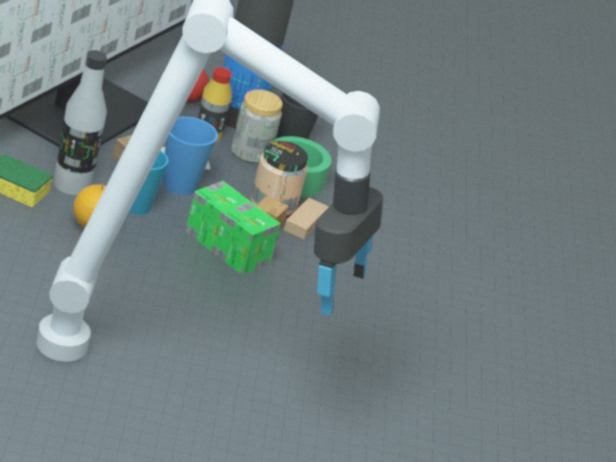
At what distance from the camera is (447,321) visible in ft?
9.24

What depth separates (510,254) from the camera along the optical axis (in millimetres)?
3008

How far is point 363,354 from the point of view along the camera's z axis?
270.3 cm

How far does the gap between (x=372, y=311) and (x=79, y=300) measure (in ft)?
1.67

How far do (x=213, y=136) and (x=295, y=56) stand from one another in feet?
1.67

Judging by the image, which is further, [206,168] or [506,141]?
[506,141]

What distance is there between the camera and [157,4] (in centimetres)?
310.9

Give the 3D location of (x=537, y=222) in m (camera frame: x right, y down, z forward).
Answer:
(0.380, -0.014, 3.105)

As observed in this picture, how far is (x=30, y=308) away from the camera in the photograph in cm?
261.6

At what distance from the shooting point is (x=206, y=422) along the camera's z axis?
2503mm

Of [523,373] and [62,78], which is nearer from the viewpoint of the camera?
[523,373]

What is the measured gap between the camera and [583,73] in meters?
3.58

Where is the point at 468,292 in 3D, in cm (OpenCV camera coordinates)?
(24.7, 9.4, 289.4)

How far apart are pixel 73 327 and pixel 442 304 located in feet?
2.02

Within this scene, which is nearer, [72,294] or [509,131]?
[72,294]

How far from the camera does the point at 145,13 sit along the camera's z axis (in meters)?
3.09

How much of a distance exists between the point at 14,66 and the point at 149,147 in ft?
1.77
